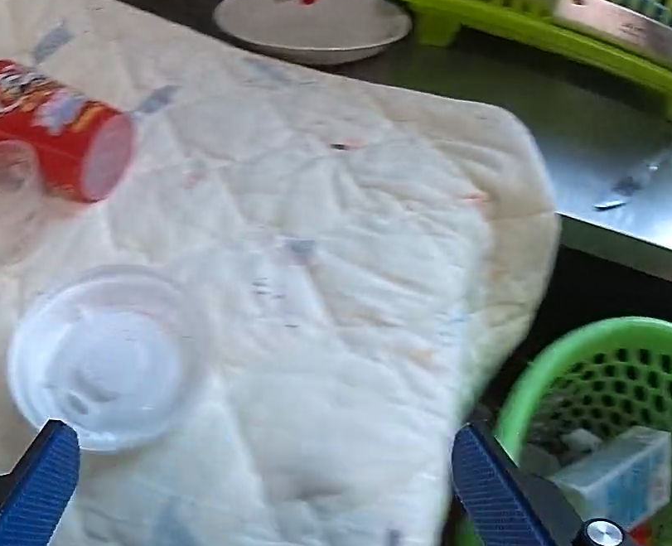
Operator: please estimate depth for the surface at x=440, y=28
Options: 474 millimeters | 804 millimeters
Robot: 474 millimeters
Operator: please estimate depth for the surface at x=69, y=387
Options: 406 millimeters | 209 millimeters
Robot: 209 millimeters
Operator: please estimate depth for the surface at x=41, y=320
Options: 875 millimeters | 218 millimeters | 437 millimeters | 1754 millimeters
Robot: 218 millimeters
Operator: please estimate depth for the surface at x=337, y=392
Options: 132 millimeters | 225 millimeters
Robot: 225 millimeters
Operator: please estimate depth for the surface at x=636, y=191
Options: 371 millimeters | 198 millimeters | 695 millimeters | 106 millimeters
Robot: 371 millimeters
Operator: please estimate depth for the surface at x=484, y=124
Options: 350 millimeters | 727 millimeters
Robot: 350 millimeters
